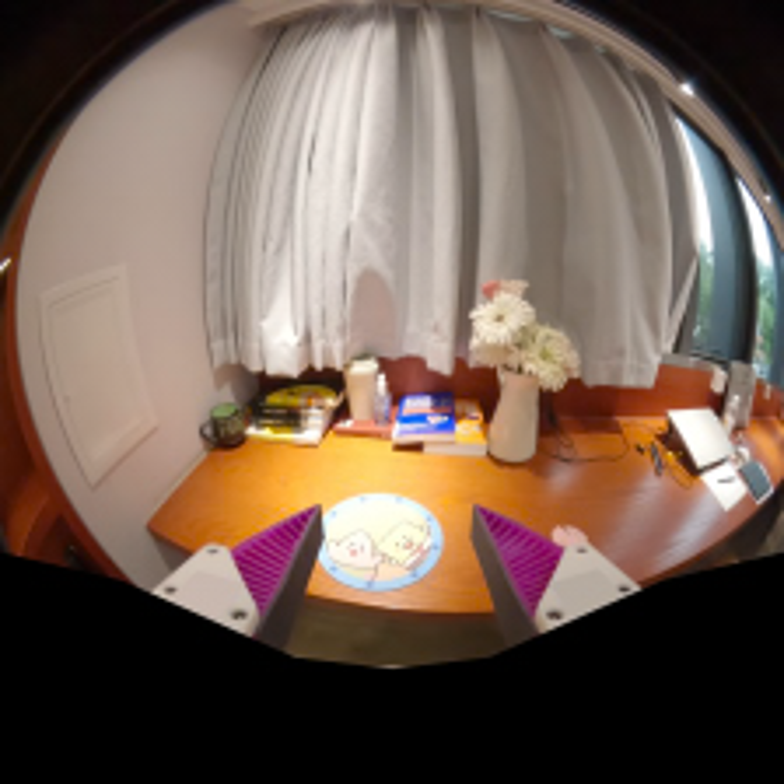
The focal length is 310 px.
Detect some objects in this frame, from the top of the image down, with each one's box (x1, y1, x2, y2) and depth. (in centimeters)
- white flower: [500, 280, 528, 298], 54.5 cm
- white flower: [469, 290, 536, 346], 52.4 cm
- white flower: [522, 326, 578, 392], 51.9 cm
- white flower: [469, 340, 511, 368], 57.8 cm
- beige cylindrical container: [343, 357, 378, 420], 73.6 cm
- white flower vase: [486, 368, 539, 462], 64.0 cm
- clear plastic bottle: [374, 374, 392, 424], 75.1 cm
- blue book: [392, 392, 455, 444], 75.0 cm
- dark green mug: [200, 402, 245, 448], 68.7 cm
- round cartoon placemat: [318, 494, 444, 592], 47.6 cm

